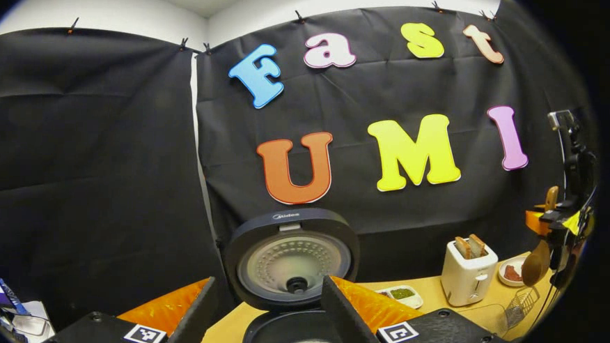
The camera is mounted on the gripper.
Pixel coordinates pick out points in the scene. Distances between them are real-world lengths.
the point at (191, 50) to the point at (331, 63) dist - 808 mm
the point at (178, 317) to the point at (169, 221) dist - 850 mm
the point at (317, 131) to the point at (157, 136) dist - 672 mm
